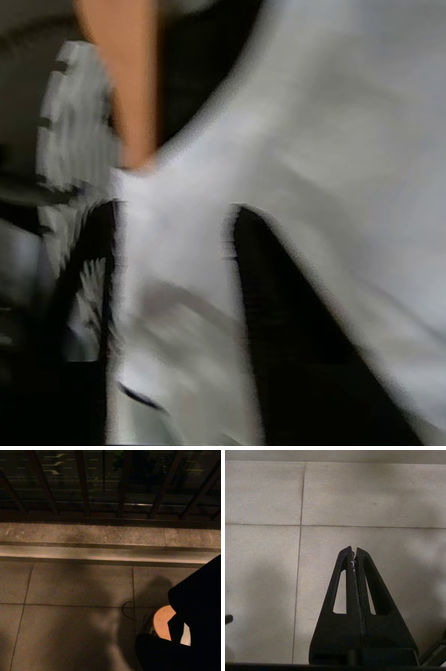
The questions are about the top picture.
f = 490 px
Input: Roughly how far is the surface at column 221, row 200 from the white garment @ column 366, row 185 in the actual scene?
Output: The actual distance between the surface at column 221, row 200 and the white garment @ column 366, row 185 is close to 0.079 m.
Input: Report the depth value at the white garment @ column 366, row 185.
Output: In this image, the depth of the white garment @ column 366, row 185 is roughly 0.267 m.
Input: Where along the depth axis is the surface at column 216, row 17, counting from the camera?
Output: The surface at column 216, row 17 has a depth from the camera of 0.285 m.
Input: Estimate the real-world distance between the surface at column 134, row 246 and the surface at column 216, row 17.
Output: Going straight from the surface at column 134, row 246 to the surface at column 216, row 17 covers 0.153 m.
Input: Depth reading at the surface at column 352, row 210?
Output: Along the camera's viewing axis, the surface at column 352, row 210 is 0.273 m out.
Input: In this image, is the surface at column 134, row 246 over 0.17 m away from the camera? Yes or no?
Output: yes
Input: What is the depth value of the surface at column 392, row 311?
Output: The estimated depth of the surface at column 392, row 311 from the camera is 0.284 m.
